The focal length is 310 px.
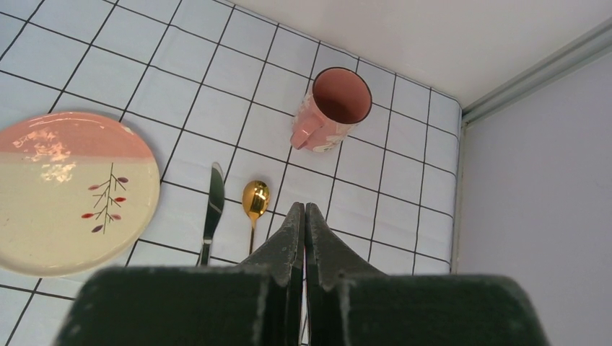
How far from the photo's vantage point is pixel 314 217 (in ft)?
0.392

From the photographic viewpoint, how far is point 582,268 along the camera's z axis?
38.8cm

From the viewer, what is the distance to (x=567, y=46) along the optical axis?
1.575ft

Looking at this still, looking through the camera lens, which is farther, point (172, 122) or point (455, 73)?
point (455, 73)

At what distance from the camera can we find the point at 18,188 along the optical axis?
37.2 cm

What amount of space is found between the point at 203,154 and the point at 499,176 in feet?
1.656

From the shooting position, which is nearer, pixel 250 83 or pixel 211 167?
pixel 211 167

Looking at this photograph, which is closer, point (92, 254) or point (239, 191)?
point (92, 254)

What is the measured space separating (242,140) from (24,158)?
27.0cm

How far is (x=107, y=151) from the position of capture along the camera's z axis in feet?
1.352

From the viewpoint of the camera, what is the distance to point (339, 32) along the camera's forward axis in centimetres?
56.4

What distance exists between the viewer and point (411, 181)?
554 mm

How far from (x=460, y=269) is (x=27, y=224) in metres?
0.647

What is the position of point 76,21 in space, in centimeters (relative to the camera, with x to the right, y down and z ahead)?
(-34.3, -22.4, 45.6)

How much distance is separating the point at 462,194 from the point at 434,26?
31.3 centimetres

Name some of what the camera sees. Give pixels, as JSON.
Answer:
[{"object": "pink ceramic mug", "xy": [328, 115]}]

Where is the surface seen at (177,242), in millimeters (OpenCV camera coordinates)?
(-175, 93, 414)

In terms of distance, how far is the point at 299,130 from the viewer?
15.92 inches
